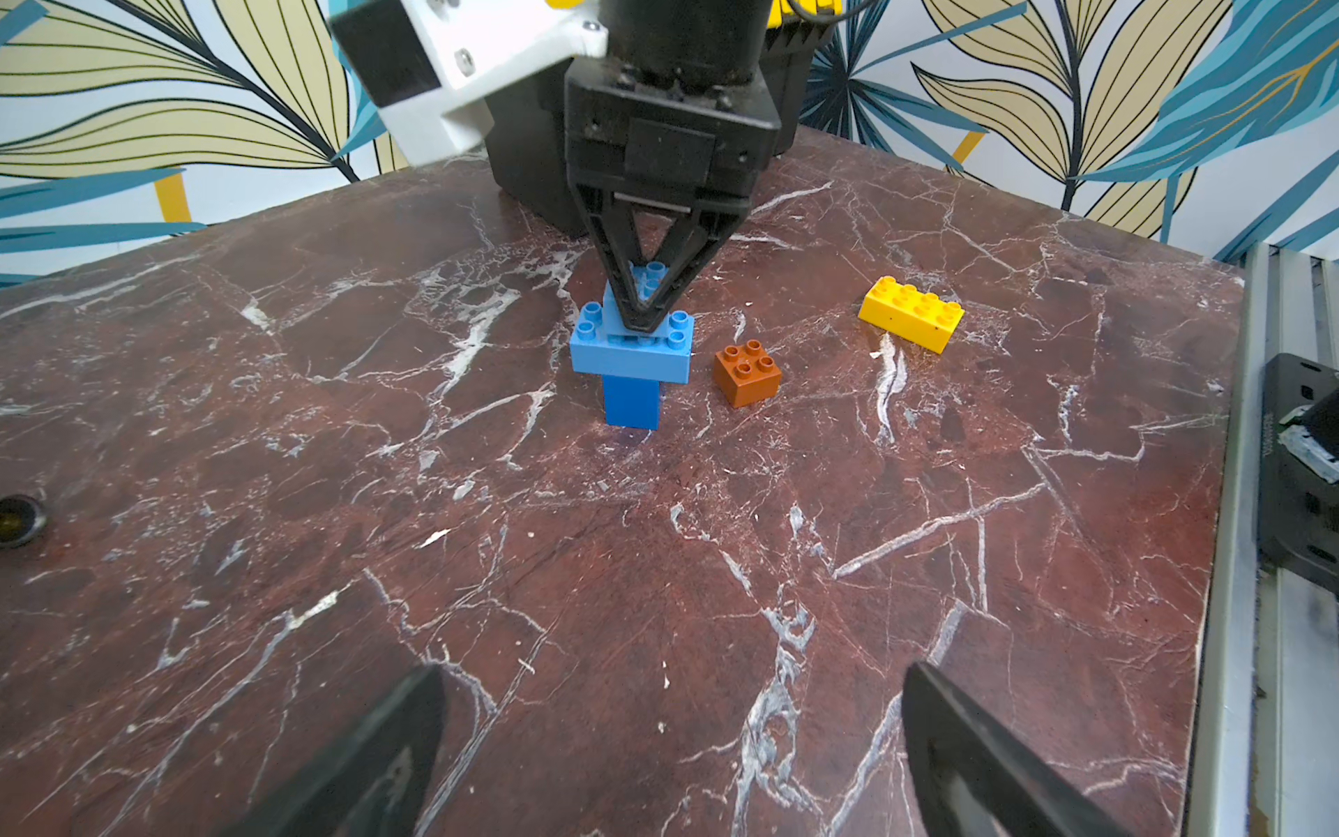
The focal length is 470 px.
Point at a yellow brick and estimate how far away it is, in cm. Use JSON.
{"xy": [899, 309], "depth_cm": 34.2}
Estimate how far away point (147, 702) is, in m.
0.19
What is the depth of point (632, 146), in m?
0.15
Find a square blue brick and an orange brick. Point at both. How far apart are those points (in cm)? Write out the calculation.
Square blue brick: pixel (630, 393), depth ≈ 26.8 cm
Orange brick: pixel (746, 373), depth ≈ 28.7 cm
Difference in the image plane ≈ 7.1 cm
Depth difference = 28.7 - 26.8 = 1.9 cm
Straight-line distance = √(difference in the image plane² + depth difference²) = √(7.1² + 1.9²) = 7.3 cm
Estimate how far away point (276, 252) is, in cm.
39.3
